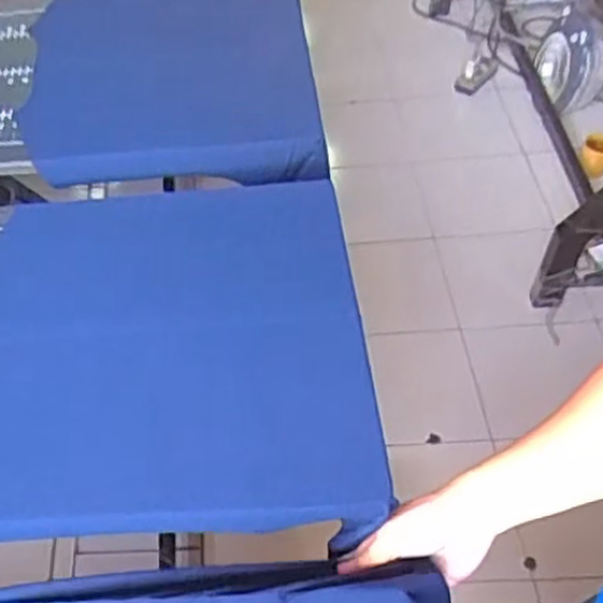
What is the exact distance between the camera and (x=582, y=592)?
4.977 ft

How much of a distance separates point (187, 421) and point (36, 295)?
0.734ft

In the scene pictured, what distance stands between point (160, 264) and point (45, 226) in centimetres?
14.5

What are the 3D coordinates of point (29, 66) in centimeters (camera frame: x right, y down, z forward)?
(-39.4, -33.7, 109.1)

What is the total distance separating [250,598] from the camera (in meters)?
0.56

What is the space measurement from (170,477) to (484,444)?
117.8 centimetres

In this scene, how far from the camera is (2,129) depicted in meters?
0.98

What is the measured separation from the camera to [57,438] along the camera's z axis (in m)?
0.69

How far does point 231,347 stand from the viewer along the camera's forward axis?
2.449 feet

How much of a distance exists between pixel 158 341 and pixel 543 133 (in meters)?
1.93

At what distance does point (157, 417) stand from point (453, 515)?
10.71 inches

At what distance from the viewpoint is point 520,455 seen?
24.17 inches

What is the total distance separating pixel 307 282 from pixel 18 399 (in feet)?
1.03

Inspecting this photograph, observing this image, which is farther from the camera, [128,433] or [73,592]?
[128,433]

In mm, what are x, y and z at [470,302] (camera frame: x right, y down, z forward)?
(413, 11, 2046)

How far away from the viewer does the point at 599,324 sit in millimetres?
2050

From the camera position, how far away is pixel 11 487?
0.64 meters

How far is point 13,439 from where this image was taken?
67.6 centimetres

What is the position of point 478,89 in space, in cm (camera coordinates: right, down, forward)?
(55.3, -67.6, 270.6)
